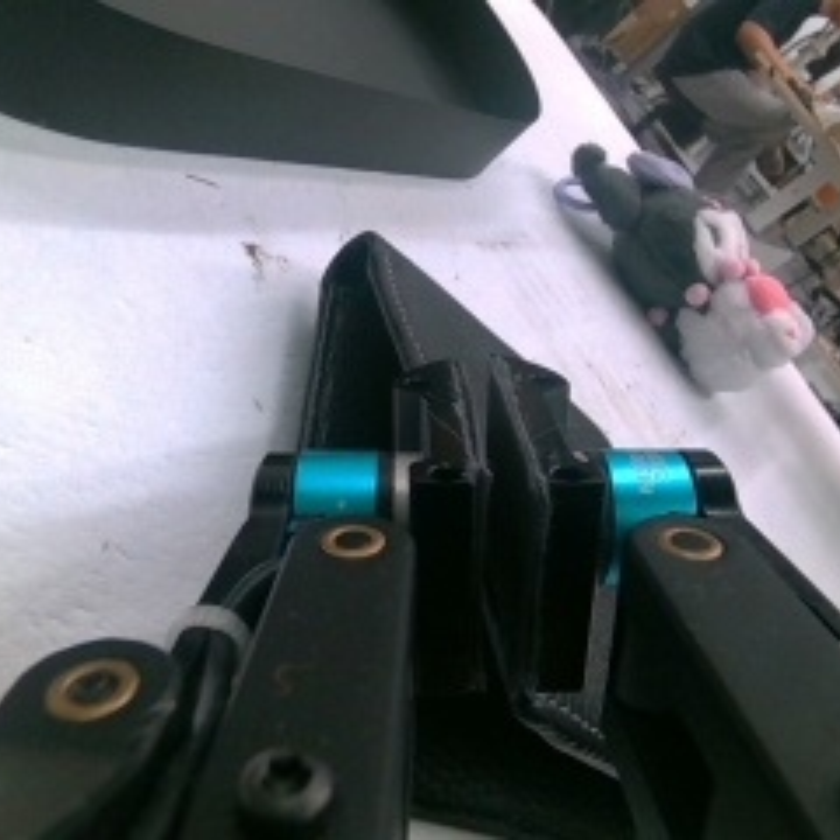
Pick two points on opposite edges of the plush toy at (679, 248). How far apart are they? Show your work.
True span ≈ 10.9 cm
Edge pixels: (625, 172), (764, 369)
Span in pixels = √((764 - 625)² + (369 - 172)²) = 241 px
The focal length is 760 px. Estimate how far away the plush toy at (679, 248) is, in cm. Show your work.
Depth = focal length · true span / span in pixels = 760 · 10.9 / 241 = 34.4 cm
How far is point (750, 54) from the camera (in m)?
2.970
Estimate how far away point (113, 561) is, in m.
0.114
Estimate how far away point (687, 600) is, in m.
0.065
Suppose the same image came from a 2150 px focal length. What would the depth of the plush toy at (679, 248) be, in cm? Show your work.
Depth = focal length · true span / span in pixels = 2150 · 10.9 / 241 = 97.2 cm
